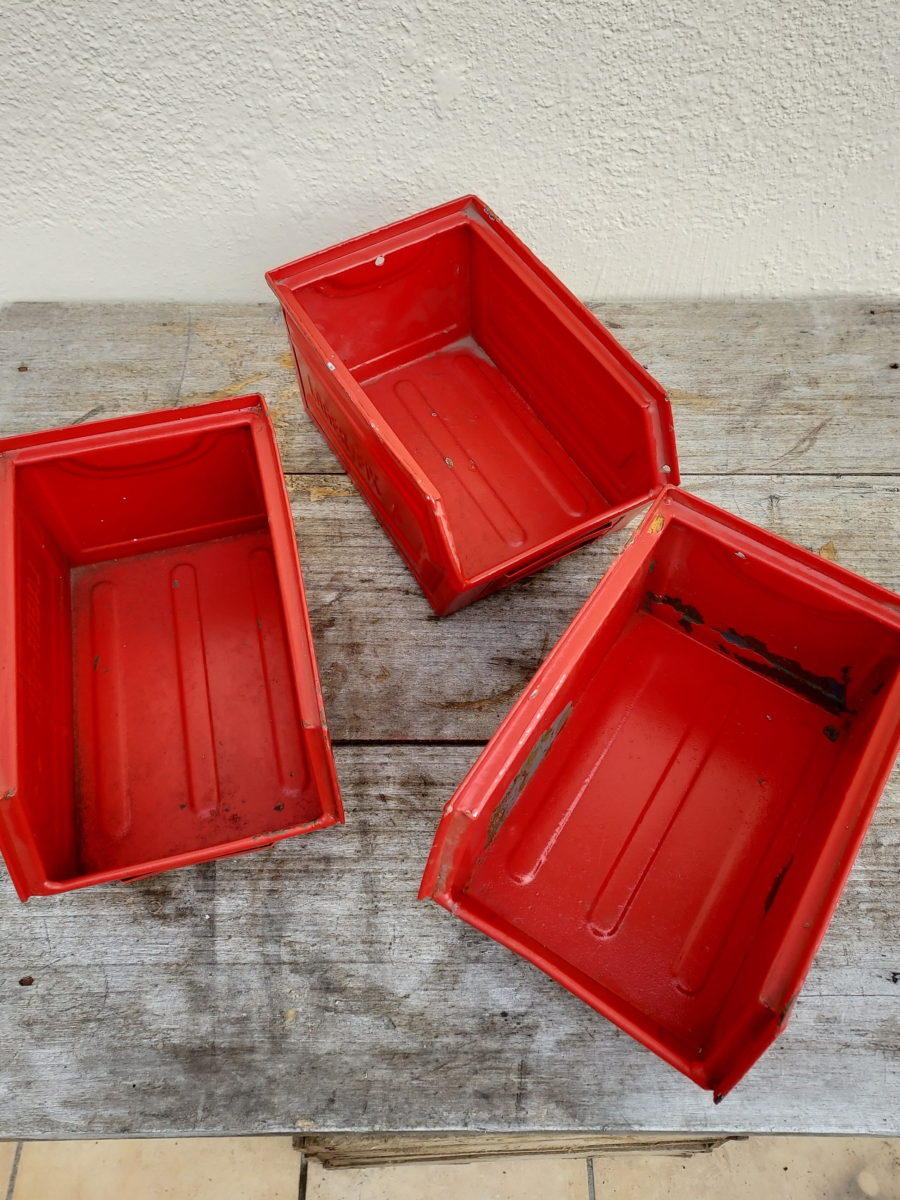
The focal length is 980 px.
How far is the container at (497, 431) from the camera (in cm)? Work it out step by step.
Edge pixels: (376, 229), (579, 547)
Actual size ~ 23.8 cm
Apparent size = sqrt((579 - 376)**2 + (547 - 229)**2) = 377 px
Depth = focal length * actual size / apparent size = 980 * 23.8 / 377 = 61.9 cm
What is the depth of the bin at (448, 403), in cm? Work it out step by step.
Edge pixels: (376, 229), (579, 545)
Actual size ~ 23.7 cm
Apparent size = sqrt((579 - 376)**2 + (545 - 229)**2) = 376 px
Depth = focal length * actual size / apparent size = 980 * 23.7 / 376 = 61.8 cm
